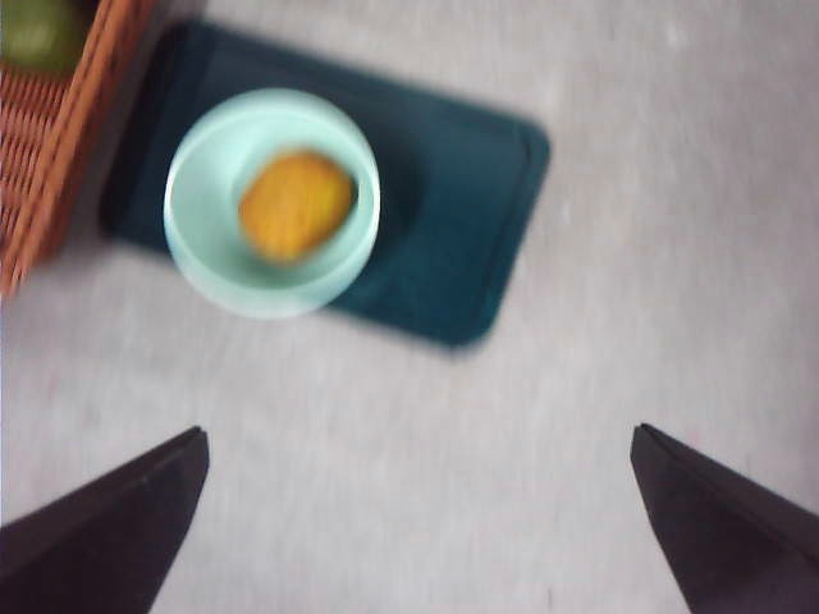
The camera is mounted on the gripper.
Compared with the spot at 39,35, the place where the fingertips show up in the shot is lower.
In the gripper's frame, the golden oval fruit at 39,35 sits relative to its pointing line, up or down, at 9.8 centimeters up.
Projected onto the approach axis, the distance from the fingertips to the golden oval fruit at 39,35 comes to 26.1 centimeters.
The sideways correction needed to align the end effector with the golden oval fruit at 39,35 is 21.9 centimeters left.
